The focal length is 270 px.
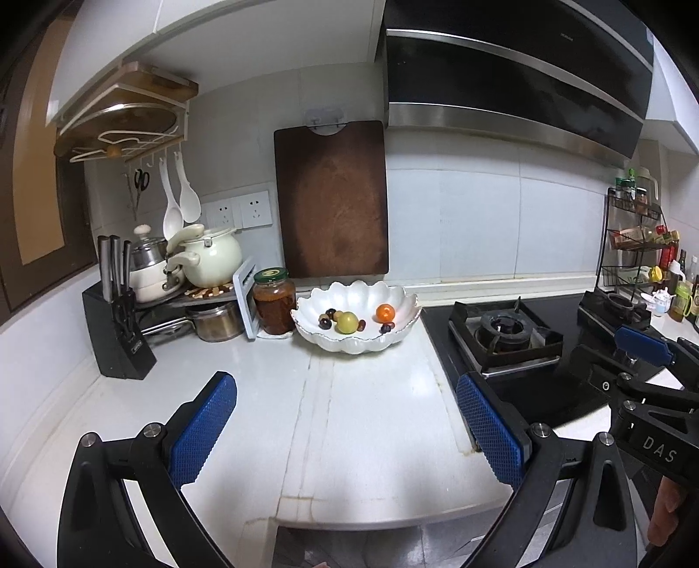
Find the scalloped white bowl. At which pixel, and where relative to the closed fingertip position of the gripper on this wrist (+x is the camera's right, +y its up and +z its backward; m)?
(394,294), offset (0.122, 0.040, -0.542)

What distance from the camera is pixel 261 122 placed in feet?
1.840

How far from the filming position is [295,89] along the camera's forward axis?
0.524 metres

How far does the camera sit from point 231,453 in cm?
32.3

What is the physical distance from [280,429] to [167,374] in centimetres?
32.8

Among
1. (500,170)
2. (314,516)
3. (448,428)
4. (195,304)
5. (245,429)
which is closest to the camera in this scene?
(314,516)

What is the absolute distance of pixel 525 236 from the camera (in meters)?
0.663

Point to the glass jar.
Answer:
(274, 302)

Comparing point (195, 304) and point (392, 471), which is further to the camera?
point (195, 304)

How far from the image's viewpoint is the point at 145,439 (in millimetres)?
60

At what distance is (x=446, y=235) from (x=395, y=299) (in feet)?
0.741

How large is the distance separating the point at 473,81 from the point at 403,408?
0.670m

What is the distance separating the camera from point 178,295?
0.574 m

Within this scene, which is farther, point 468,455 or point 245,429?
point 245,429

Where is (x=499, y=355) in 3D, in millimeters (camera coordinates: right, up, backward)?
(266, -103, -407)

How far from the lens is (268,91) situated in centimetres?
52.3

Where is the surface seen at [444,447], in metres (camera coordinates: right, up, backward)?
(0.136, -0.209, -0.313)

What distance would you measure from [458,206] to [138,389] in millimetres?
905

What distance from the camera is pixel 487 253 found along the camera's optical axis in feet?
2.270
